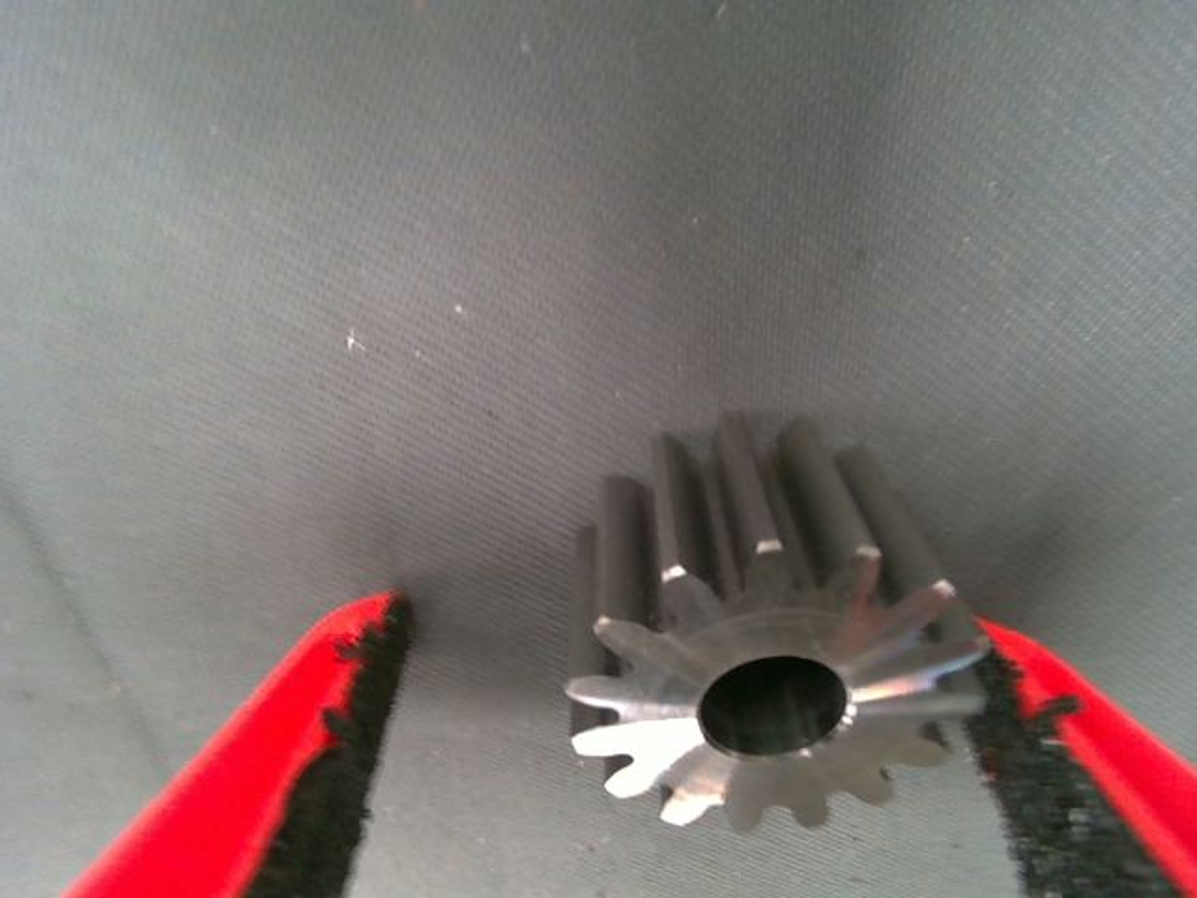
Q1. camera to the grey-steel planetary gear distance pls
a. 11.3 centimeters b. 7.0 centimeters c. 4.4 centimeters
A1. b.

Q2. Would a 2 centimeters slot accommodate the grey-steel planetary gear widthwise?
a. No b. Yes
A2. a.

